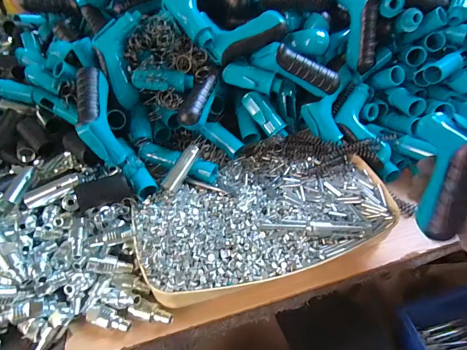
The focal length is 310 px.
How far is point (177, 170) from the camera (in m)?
0.418
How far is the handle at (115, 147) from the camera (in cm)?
43.7
